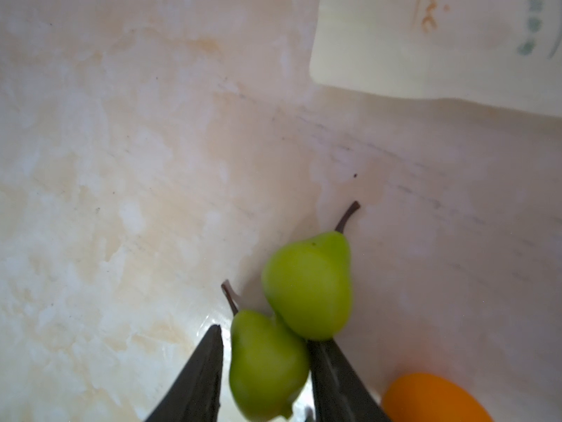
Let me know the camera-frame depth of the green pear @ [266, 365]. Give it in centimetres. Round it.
8
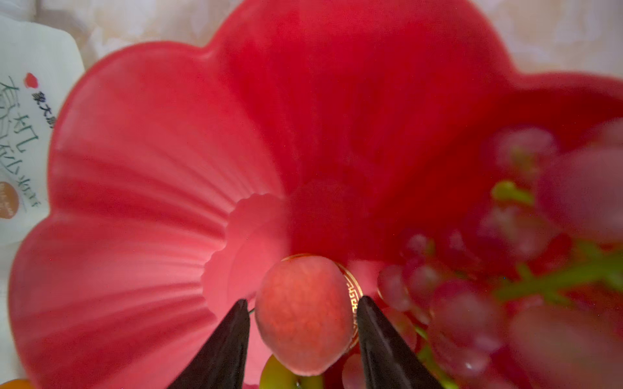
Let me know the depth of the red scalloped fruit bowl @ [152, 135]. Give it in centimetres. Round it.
9
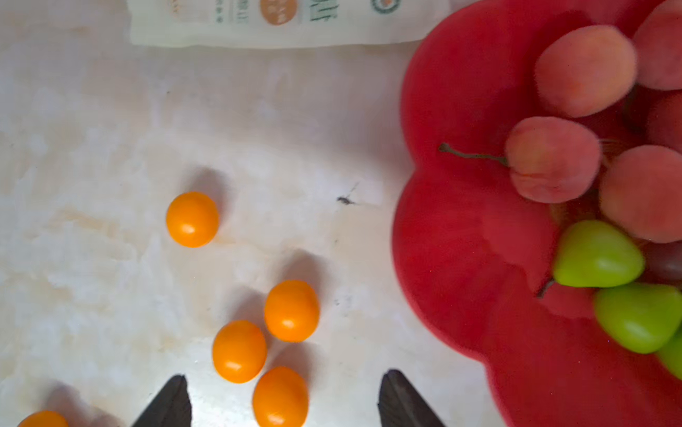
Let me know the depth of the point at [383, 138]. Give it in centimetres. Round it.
23
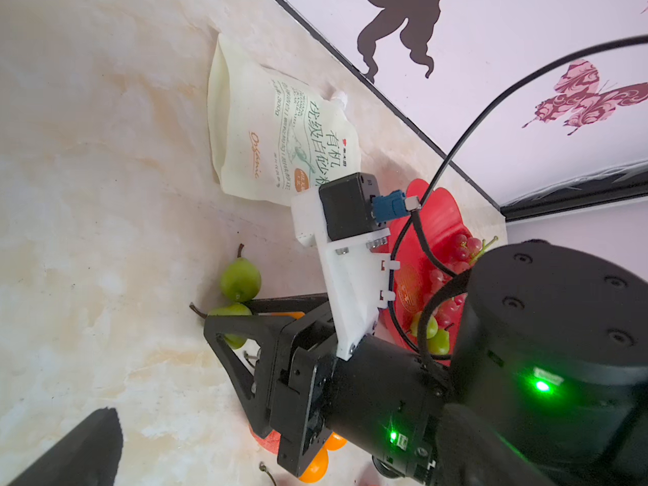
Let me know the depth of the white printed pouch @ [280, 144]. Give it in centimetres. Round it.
33
